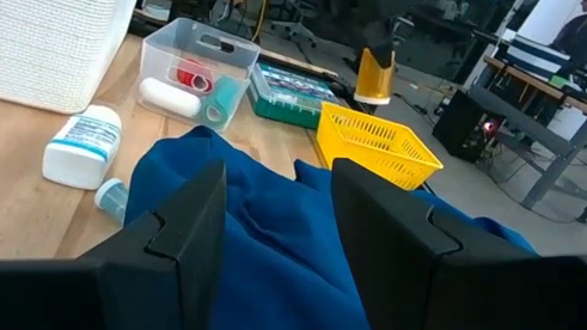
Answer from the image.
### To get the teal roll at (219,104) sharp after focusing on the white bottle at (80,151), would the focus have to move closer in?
no

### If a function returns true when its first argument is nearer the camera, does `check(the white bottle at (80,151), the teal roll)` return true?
yes

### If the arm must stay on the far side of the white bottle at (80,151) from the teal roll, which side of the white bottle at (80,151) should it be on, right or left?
left

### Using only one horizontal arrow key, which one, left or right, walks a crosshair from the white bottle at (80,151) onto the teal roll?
right

